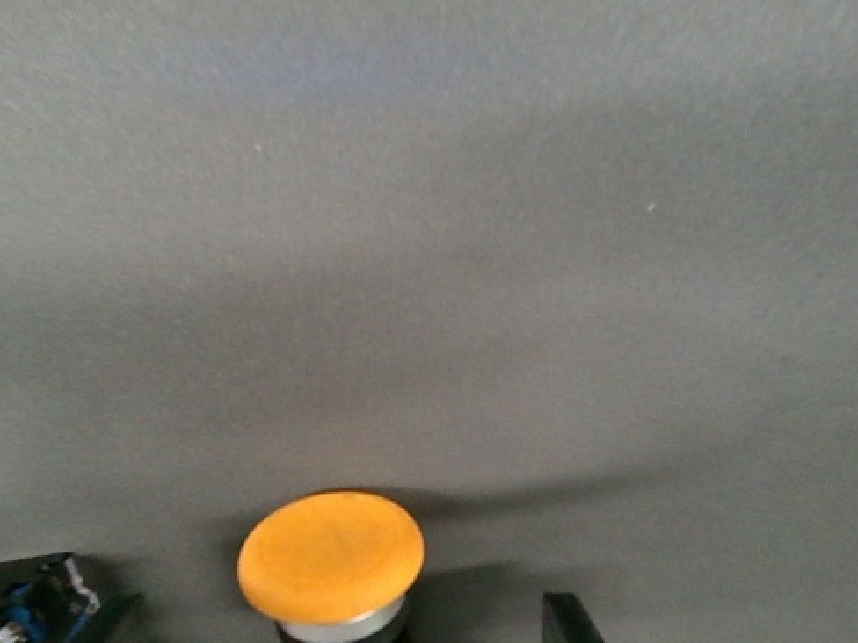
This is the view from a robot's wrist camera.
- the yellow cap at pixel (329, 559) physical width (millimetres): 40
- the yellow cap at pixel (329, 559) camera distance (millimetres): 144
